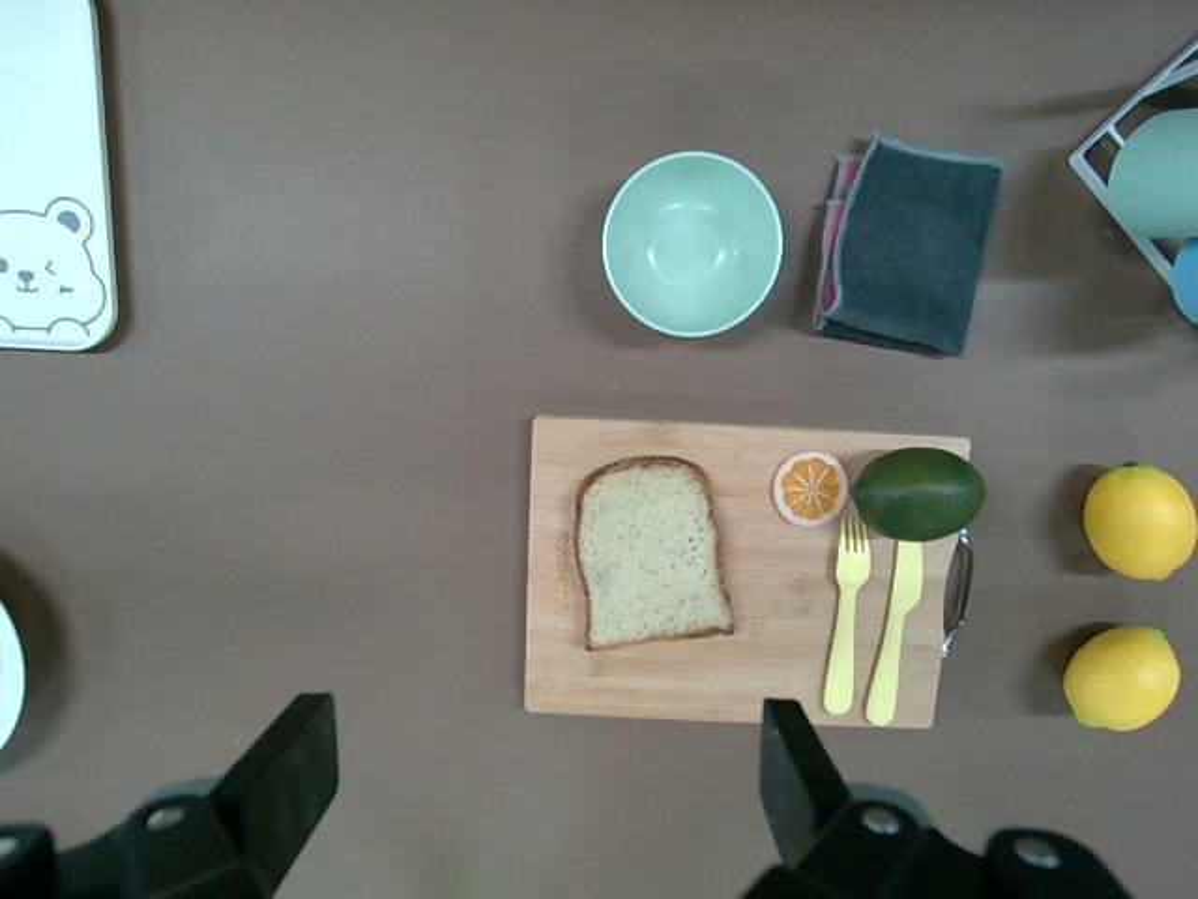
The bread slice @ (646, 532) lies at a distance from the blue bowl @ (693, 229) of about 22.6 cm.
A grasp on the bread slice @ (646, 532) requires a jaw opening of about 11.0 cm.
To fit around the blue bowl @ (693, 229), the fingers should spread 11.9 cm.
